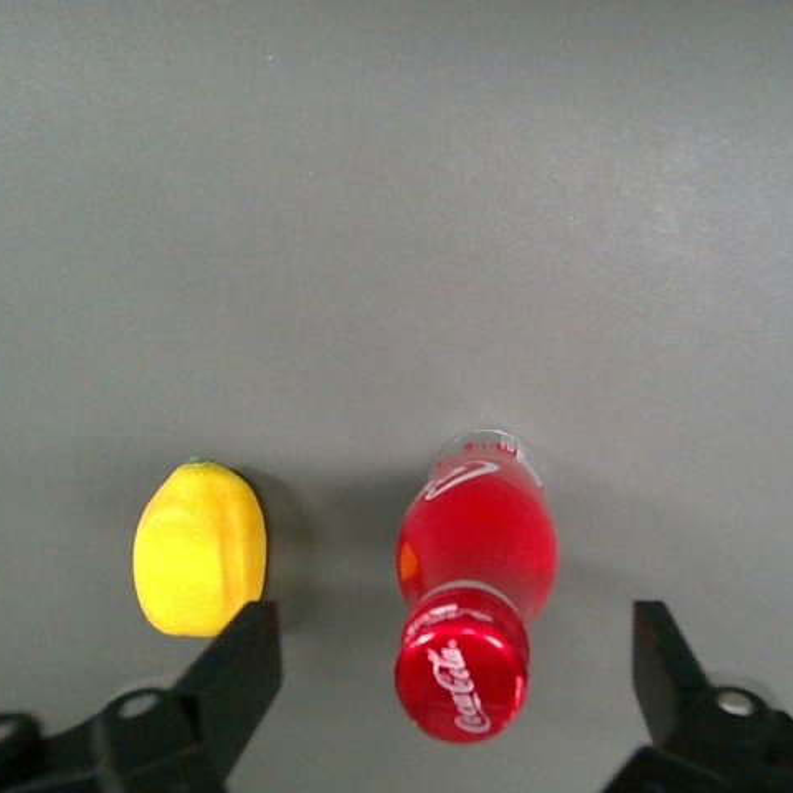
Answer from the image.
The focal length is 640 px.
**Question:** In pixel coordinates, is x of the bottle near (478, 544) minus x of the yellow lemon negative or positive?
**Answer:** positive

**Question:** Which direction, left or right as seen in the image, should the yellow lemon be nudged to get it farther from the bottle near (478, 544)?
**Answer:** left

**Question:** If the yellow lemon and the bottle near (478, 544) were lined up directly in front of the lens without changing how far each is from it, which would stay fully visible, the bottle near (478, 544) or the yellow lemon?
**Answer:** the bottle

